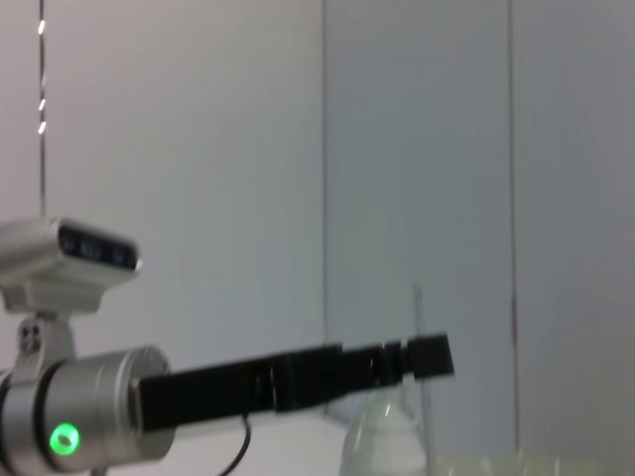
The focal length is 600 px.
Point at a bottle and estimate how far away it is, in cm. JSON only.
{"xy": [384, 445], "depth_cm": 36.6}
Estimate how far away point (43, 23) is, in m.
0.739
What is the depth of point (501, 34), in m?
0.621
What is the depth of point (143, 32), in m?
0.795
